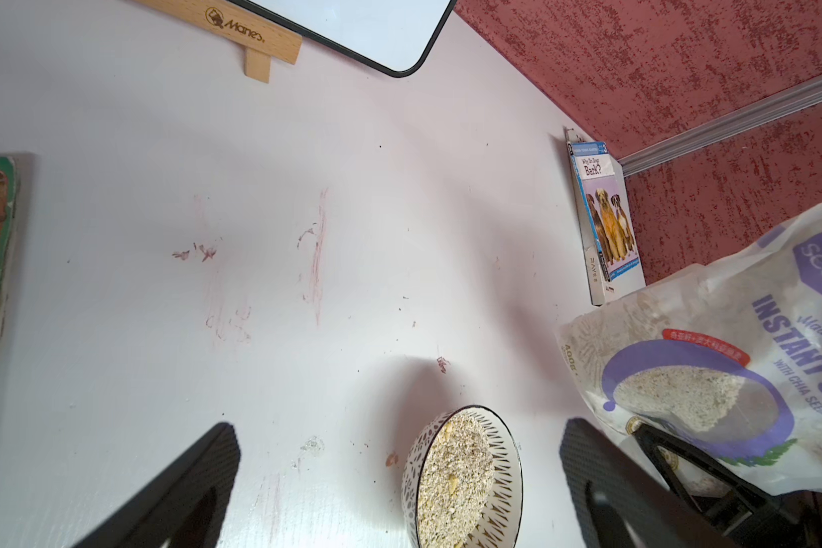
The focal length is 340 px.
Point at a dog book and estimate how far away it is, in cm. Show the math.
Position in the image: (592, 164)
Opposite edges: (589, 142), (617, 276)
Span in pixels = √((617 - 589)² + (276 - 142)²) = 137 px
Physical span ≈ 23.2 cm
Distance from the camera = focal length · physical span / span in pixels = 340 · 23.2 / 137 = 57.6 cm
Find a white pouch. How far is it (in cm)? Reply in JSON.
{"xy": [740, 352], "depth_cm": 20.4}
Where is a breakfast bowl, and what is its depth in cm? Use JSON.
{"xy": [465, 442], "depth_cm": 26.2}
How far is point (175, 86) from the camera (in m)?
0.245
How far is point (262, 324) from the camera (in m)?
0.244
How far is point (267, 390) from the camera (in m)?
0.236
